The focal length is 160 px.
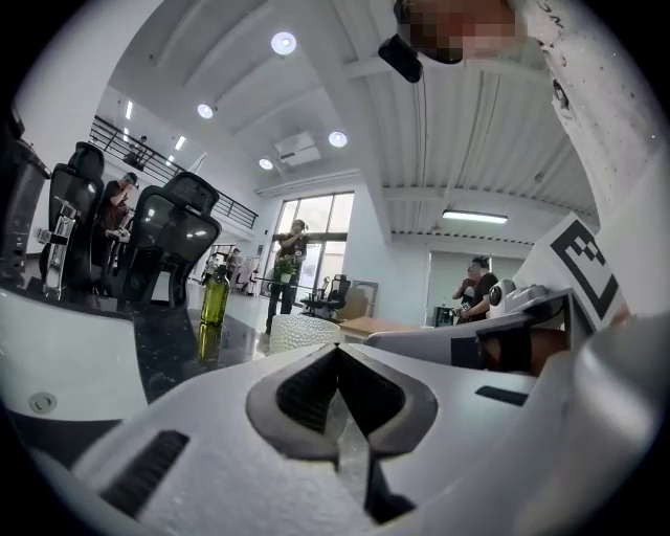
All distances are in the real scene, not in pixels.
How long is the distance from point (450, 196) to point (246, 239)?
6.746 meters

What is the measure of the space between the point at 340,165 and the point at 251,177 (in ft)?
11.622

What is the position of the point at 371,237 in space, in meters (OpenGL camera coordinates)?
(1.027, 0.883, -4.534)

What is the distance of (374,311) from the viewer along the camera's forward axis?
4092 millimetres

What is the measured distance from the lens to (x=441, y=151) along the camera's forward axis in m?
1.659

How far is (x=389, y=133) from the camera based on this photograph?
1.689 m

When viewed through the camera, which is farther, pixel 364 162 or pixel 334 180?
pixel 334 180

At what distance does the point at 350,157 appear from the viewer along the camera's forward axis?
4.259 m

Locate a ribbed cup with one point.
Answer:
(303,333)

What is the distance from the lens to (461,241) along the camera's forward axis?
370.8 cm

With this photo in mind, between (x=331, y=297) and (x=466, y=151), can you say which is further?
(x=331, y=297)

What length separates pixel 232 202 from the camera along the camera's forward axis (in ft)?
16.608

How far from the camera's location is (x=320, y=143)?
394.6 cm

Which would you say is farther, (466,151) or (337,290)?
(337,290)

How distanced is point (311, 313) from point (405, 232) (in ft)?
11.078

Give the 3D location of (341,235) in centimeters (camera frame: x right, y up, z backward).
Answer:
(17.8, 100.5, -487.1)

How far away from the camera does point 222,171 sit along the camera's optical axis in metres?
4.296

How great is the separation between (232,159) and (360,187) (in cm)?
462.0
